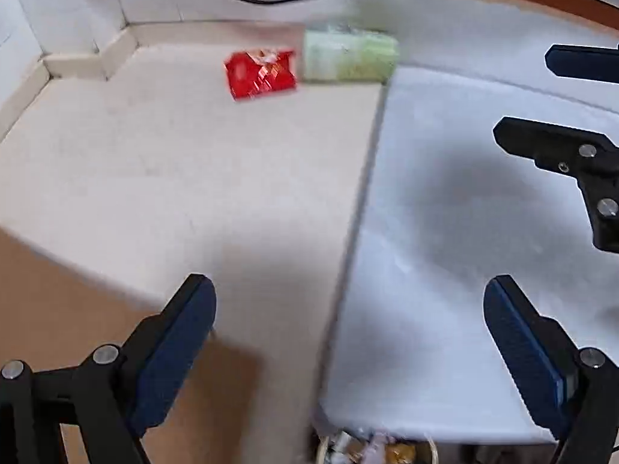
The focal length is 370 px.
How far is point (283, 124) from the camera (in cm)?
37.3
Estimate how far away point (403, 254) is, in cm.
28.8
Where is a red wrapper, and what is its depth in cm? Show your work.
Position in the image: (259, 72)
Opposite edges: (226, 78), (291, 68)
Size in pixels = √((291 − 226)² + (78 − 68)²) = 66 px
Real size ≈ 7.6 cm
Distance from the camera = focal length × real size / size in pixels = 370 × 7.6 / 66 = 42.6 cm
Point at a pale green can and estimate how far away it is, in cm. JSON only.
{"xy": [350, 56], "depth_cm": 37.5}
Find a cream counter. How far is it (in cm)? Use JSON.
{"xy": [178, 182], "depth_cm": 32.6}
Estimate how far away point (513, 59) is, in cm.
40.2
